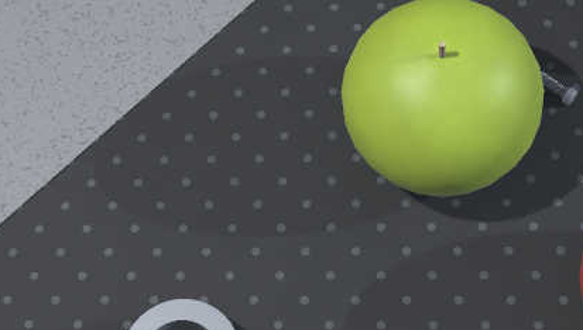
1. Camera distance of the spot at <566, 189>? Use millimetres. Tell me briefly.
589 millimetres from the camera.
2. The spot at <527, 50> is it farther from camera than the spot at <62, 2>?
No.
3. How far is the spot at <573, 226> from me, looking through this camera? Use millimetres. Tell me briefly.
Estimated at 583 millimetres.
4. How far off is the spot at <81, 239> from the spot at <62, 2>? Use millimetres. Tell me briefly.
I'd say 867 millimetres.
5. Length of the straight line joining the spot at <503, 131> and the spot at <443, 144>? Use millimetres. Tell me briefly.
It comes to 25 millimetres.
